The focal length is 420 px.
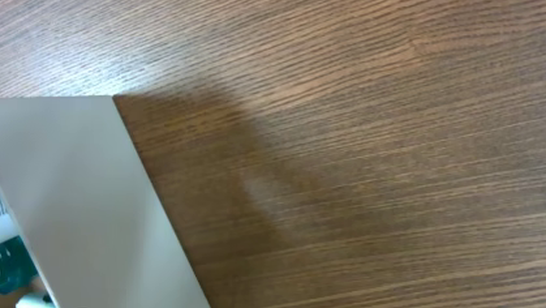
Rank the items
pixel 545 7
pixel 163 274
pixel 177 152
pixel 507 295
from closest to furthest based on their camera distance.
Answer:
pixel 545 7 → pixel 507 295 → pixel 163 274 → pixel 177 152

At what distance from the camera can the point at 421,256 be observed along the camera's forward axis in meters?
0.237

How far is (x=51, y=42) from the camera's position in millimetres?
294

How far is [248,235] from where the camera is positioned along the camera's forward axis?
270mm

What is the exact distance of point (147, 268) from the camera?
0.811 ft

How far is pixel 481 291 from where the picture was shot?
0.751ft

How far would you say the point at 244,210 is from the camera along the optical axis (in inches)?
10.54

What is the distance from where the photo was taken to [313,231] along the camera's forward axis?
0.256 m

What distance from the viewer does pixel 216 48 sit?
25.8 cm

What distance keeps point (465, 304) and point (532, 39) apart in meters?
0.149

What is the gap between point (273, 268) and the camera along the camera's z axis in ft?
0.877

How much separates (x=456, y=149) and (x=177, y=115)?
168 millimetres

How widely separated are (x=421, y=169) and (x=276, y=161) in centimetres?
8.4

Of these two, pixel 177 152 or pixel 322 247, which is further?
pixel 177 152

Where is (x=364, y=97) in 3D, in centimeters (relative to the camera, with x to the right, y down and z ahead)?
(5.1, -3.1, 23.5)

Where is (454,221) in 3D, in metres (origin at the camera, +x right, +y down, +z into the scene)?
(0.102, 0.038, 0.229)

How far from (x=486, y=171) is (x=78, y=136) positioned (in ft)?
0.734

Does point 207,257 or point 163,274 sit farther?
point 207,257

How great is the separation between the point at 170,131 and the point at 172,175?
0.094 ft

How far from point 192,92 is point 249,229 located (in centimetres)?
9.2

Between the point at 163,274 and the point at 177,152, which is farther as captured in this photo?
the point at 177,152

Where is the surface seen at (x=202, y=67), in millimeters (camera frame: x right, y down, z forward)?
(-42, -52, 263)

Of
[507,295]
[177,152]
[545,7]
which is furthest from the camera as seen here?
[177,152]
